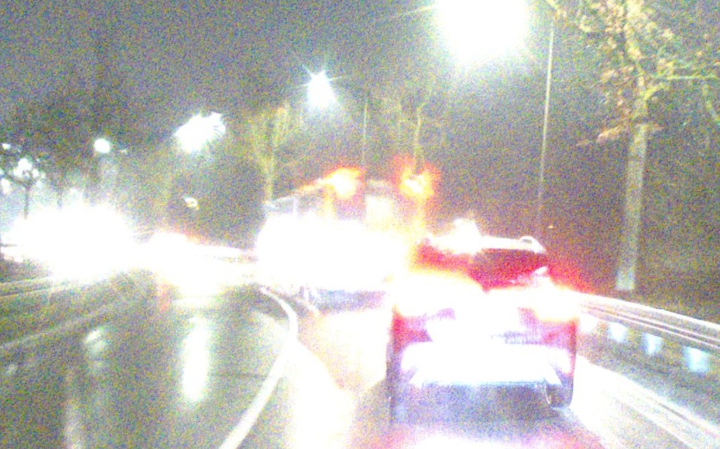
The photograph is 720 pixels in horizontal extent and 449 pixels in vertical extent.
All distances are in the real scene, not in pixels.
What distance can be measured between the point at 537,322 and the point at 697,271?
2088 centimetres

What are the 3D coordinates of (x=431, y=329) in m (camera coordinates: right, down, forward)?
(0.61, 0.85, 10.38)

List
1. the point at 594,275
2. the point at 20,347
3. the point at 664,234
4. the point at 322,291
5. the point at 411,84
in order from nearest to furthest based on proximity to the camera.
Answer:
the point at 594,275
the point at 20,347
the point at 322,291
the point at 664,234
the point at 411,84

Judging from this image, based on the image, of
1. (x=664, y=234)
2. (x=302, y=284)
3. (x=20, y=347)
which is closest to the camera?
(x=20, y=347)

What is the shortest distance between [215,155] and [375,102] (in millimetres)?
35129

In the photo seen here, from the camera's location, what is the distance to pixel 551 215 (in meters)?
10.5

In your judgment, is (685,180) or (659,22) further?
(685,180)

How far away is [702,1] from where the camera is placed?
827 inches

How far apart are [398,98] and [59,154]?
11570mm

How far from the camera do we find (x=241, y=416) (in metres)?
11.2

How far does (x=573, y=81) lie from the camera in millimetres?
20526

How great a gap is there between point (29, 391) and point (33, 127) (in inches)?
1150

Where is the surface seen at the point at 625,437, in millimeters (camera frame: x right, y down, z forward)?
(2143, 1645, 9767)

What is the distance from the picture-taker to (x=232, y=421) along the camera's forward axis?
34.6 feet

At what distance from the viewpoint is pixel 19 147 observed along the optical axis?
40.0 meters

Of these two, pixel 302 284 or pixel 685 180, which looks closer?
pixel 685 180

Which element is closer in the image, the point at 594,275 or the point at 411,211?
the point at 594,275

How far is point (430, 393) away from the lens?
10436mm

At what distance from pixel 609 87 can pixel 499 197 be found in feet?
31.6

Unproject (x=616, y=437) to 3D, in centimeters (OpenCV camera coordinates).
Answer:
(208, 166, 985)

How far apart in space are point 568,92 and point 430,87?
24.6 metres

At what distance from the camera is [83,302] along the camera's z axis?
2664 centimetres

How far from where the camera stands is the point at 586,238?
10393 millimetres
